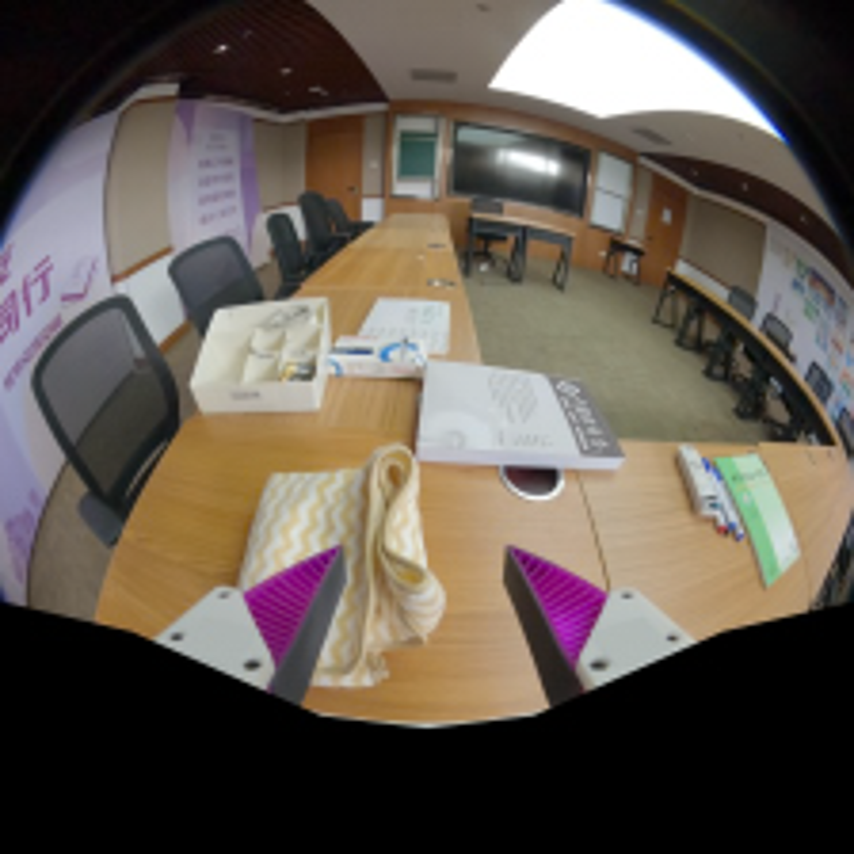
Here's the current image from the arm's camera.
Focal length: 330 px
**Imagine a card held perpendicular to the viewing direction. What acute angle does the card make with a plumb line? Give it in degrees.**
~42 degrees

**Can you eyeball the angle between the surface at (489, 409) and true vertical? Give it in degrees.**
~87 degrees

